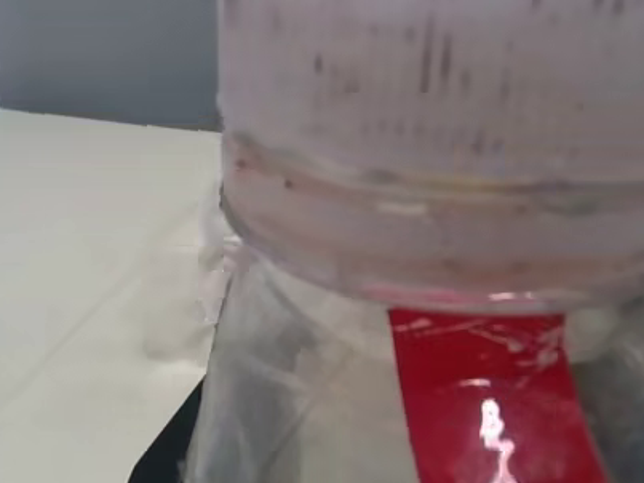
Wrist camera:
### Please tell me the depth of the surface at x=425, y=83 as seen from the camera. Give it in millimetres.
67

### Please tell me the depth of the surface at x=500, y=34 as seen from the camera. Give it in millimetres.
63

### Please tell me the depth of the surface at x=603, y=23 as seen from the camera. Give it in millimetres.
62

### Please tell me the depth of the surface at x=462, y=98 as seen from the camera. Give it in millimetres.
67

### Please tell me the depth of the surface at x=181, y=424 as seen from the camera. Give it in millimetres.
73

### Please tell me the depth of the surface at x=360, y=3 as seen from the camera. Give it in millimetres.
67

